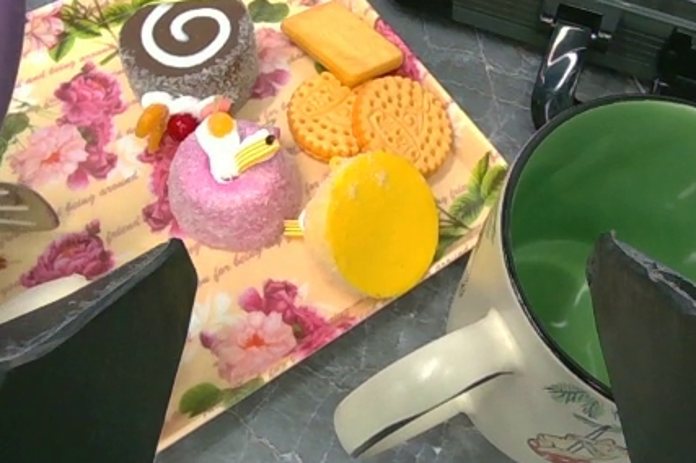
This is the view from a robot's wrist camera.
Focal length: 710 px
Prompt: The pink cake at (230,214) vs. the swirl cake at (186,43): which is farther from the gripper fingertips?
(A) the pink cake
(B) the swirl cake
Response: (B) the swirl cake

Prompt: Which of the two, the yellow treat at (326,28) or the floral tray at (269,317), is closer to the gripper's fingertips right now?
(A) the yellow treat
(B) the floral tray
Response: (B) the floral tray

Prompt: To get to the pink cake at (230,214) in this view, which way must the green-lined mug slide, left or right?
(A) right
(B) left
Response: (B) left

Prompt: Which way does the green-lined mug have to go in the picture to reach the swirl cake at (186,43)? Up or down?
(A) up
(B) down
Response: (A) up

